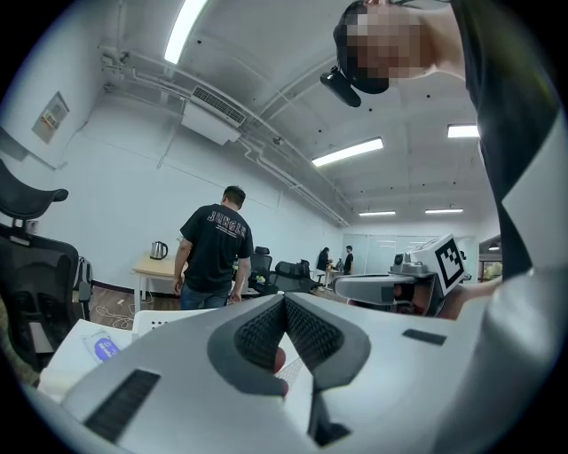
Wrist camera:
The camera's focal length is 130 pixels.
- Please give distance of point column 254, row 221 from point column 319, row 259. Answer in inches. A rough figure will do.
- I get 115 inches.
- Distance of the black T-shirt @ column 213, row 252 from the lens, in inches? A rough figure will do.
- Maybe 34 inches.
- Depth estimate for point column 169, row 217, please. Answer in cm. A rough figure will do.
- It's 182 centimeters away.
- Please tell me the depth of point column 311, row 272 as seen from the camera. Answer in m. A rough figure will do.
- 4.09 meters.
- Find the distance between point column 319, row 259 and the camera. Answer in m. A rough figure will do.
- Maybe 4.71 meters.
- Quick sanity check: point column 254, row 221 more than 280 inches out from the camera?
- No
